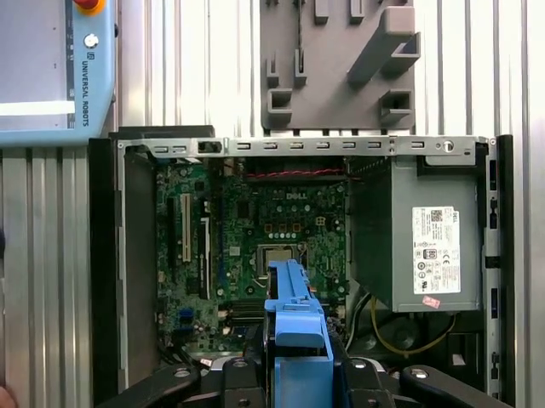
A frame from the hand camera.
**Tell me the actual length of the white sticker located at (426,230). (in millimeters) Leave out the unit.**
77

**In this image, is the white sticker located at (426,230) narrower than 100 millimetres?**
Yes.

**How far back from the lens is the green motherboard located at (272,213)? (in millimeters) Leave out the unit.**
436

